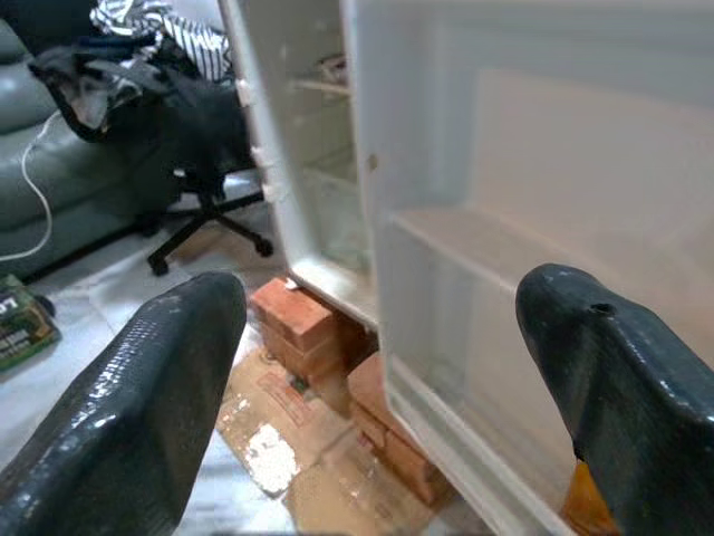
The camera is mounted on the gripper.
Q1. what is the distance from camera to the surface at [59, 92] minus the distance to the surface at [560, 347]
A1. Approximately 1.083 m

Q2. Depth reading at the surface at [296, 472]?
A2. Approximately 0.887 m

Q3. How far into the scene is the surface at [117, 24], counting from the camera?
A3. Approximately 1.261 m

Q4. Now determine: the surface at [291, 402] or the surface at [232, 19], which is farther from the camera?
A4. The surface at [291, 402]

Q5. What distance is the surface at [172, 295] from the camera at?
A5. Approximately 0.080 m

